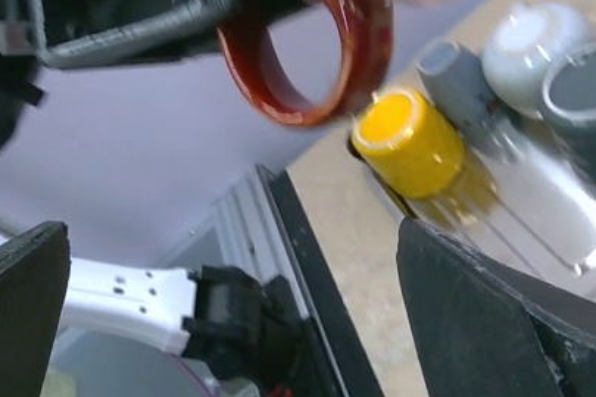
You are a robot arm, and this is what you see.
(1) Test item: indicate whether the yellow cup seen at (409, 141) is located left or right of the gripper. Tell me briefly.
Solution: Right.
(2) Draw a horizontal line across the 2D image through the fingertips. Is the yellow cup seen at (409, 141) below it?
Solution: No.
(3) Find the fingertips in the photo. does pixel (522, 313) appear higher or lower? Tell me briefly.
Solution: In the photo, pixel (522, 313) appears lower than the fingertips.
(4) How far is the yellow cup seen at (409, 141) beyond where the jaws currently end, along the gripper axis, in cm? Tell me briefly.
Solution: The yellow cup seen at (409, 141): 28.1 cm.
